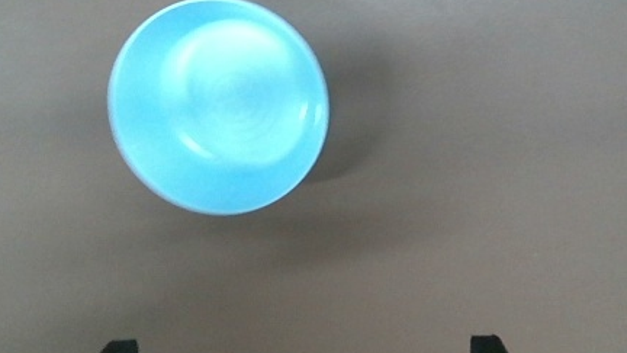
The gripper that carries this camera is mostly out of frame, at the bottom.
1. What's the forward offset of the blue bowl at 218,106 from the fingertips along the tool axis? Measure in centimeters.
20.0 cm
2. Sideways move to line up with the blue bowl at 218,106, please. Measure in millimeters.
66 mm left
